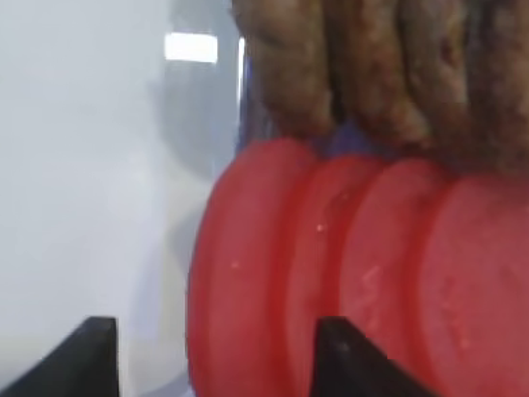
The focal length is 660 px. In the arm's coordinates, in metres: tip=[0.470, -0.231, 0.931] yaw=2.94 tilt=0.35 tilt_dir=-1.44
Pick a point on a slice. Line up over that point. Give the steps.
Slice: at (239, 380)
Spot straight below the gripper: (230, 333)
Gap right in the image ≈ 0.001 m
Gap up in the image ≈ -0.012 m
Image right, in the arm's axes = (cos(yaw), sin(yaw)) = (cos(2.94), sin(2.94)) = (-0.980, 0.200)
Image up, in the arm's axes = (-sin(yaw), cos(yaw)) = (-0.200, -0.980)
Move = gap right × image right + gap up × image up = 0.001 × (-0.980, 0.200) + (-0.012) × (-0.200, -0.980) = (0.001, 0.012) m
New position = tip + move = (0.470, -0.231) + (0.001, 0.012) = (0.471, -0.219) m
Distance to move = √(0.001² + 0.012²) = 0.012 m
Lined up before moving (within 0.02 m)? 0.012 < 0.02, so yes
